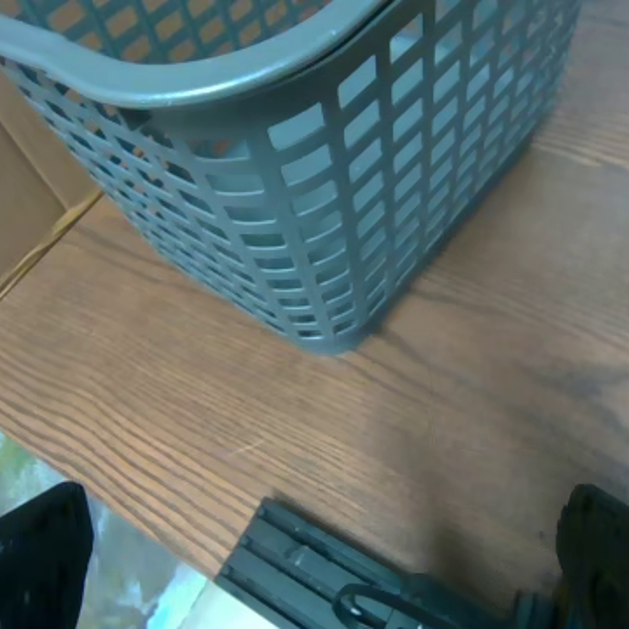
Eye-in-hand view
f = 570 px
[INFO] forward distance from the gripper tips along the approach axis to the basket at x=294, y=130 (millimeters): 172
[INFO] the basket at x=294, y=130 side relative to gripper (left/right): left
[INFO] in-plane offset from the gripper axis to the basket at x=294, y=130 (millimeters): left 10 / up 37
